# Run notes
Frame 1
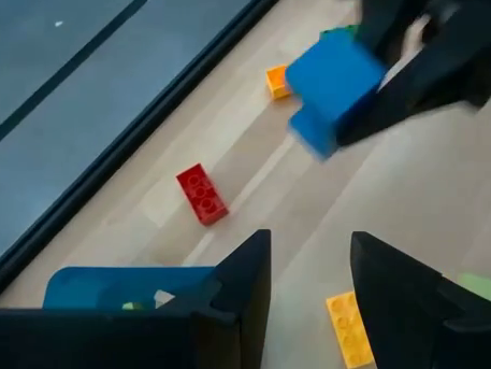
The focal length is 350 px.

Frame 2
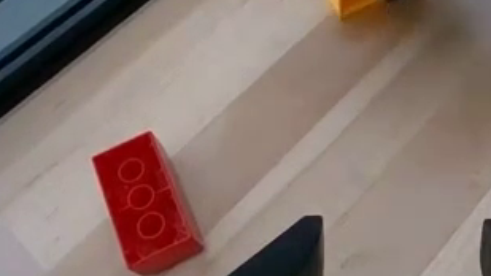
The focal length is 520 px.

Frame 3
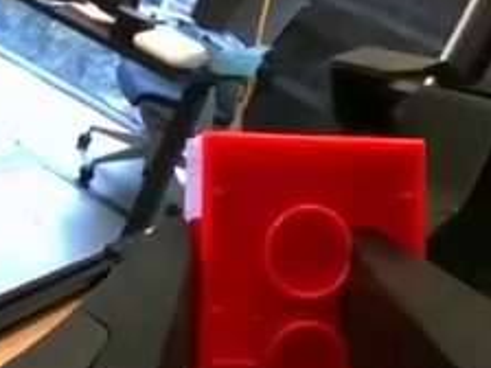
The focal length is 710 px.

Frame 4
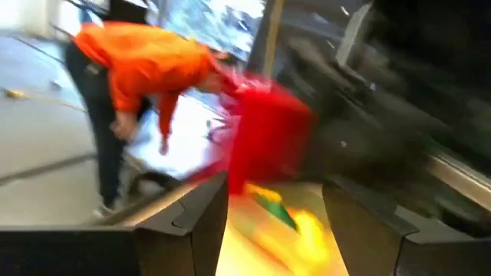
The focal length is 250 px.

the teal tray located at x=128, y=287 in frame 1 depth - 35.7 cm
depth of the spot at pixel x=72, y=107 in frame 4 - 249.0 cm
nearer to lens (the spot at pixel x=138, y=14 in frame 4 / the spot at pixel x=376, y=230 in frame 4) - the spot at pixel x=376, y=230 in frame 4
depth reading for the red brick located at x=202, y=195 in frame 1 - 38.9 cm
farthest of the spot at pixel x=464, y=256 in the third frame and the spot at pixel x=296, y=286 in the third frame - the spot at pixel x=464, y=256 in the third frame
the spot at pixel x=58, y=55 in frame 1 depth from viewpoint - 177.9 cm
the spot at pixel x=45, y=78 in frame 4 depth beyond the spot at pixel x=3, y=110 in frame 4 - 83.0 cm
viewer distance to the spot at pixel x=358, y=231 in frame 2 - 24.9 cm
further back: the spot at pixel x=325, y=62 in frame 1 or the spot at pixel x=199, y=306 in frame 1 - the spot at pixel x=325, y=62 in frame 1
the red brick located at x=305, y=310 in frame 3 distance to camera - 9.8 cm
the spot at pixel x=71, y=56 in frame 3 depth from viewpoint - 341.6 cm
